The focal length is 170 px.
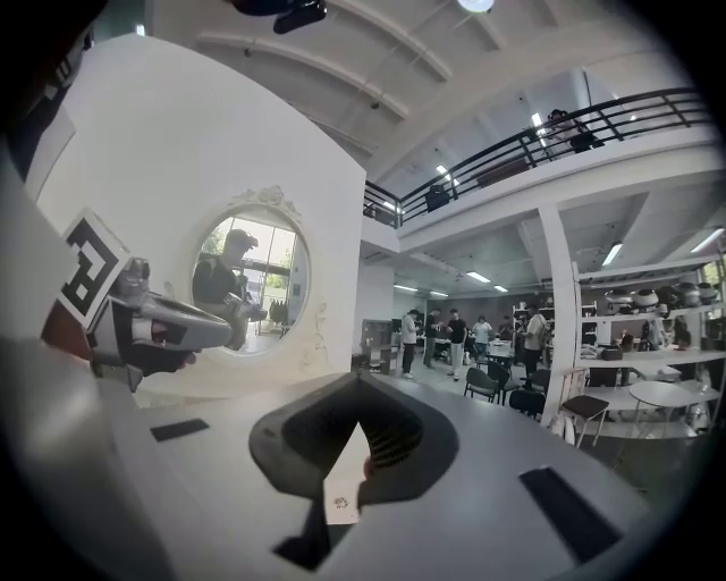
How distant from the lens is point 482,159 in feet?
6.979

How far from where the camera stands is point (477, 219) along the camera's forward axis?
197.6cm

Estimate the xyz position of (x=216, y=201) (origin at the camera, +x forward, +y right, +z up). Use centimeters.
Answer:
(47.9, -55.1, 31.9)

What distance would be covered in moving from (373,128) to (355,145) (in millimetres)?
746

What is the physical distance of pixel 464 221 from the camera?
2128 millimetres

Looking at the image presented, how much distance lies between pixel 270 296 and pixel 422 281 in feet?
15.691

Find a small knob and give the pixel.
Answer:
[337, 497]

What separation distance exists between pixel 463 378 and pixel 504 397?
1472mm

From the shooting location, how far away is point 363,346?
3.852 metres

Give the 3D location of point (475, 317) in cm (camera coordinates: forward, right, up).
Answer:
(453.5, 334.7, -91.0)

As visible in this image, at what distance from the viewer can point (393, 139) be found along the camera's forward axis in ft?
12.446

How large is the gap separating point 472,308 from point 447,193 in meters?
3.581

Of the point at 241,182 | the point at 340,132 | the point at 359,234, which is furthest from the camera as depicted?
the point at 340,132

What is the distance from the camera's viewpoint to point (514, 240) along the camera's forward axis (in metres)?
2.311

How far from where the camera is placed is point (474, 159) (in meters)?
2.163

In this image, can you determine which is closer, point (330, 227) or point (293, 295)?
point (293, 295)

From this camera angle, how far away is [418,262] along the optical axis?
146.86 inches

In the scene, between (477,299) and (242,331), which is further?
(477,299)
